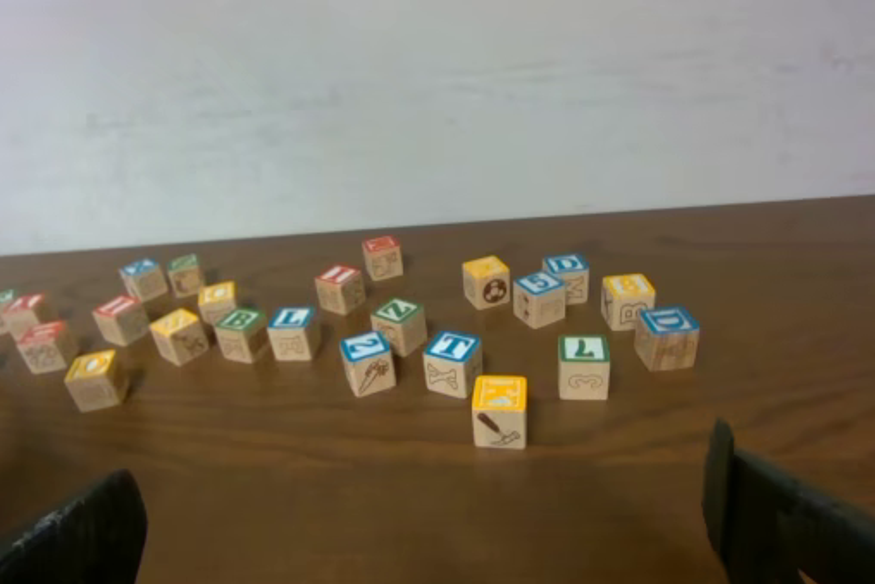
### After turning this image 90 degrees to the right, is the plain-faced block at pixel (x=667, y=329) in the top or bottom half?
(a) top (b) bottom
b

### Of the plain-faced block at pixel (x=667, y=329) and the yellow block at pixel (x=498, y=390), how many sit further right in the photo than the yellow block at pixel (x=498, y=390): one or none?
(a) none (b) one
b

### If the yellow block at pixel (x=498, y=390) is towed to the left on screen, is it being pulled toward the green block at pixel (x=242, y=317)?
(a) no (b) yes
b

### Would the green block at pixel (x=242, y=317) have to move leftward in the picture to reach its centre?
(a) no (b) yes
a

